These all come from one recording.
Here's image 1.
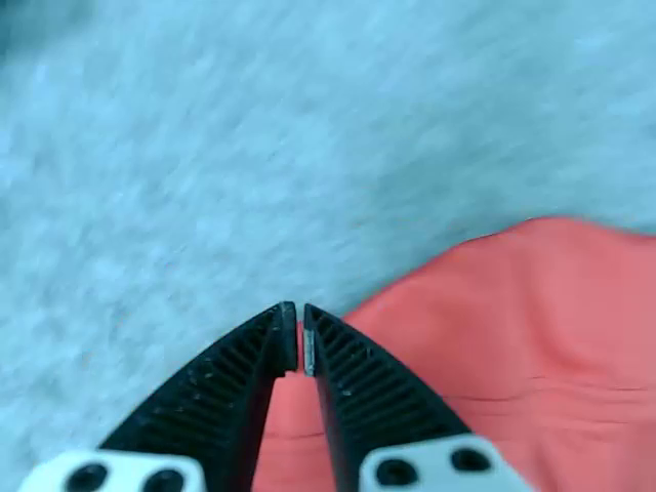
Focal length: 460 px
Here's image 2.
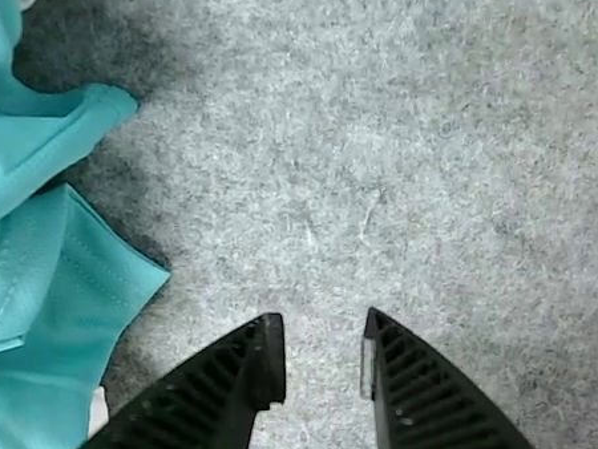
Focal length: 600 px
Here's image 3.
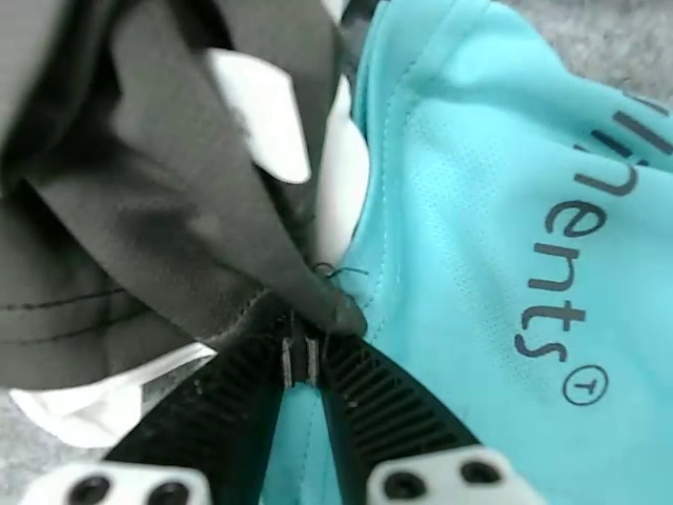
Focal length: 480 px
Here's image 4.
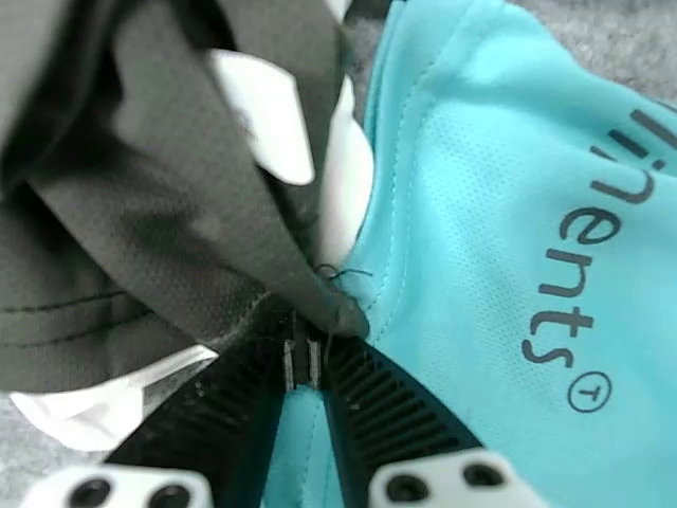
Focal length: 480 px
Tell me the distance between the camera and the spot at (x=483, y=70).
The camera is separated from the spot at (x=483, y=70) by 12.0 cm.

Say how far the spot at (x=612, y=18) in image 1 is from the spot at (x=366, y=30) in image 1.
The 3D distance between the spot at (x=612, y=18) in image 1 and the spot at (x=366, y=30) in image 1 comes to 12.7 cm.

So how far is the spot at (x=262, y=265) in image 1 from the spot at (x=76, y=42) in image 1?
As the crow flies, the spot at (x=262, y=265) in image 1 to the spot at (x=76, y=42) in image 1 is 12.7 cm.

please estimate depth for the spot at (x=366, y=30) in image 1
The z-distance from the camera to the spot at (x=366, y=30) in image 1 is 21.7 cm.

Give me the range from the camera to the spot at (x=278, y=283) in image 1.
Seen from the camera, the spot at (x=278, y=283) in image 1 lies at a depth of 21.8 cm.

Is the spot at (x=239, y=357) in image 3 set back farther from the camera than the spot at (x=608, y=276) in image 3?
no

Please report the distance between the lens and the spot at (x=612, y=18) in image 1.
Along the camera's viewing axis, the spot at (x=612, y=18) in image 1 is 23.3 cm out.

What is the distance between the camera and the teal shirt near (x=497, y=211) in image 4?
From where the picture was taken, the teal shirt near (x=497, y=211) in image 4 is about 12.7 cm away.

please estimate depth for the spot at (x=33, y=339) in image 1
The depth at the spot at (x=33, y=339) in image 1 is 20.9 cm.

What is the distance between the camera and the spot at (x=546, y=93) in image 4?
The depth at the spot at (x=546, y=93) in image 4 is 12.1 cm.

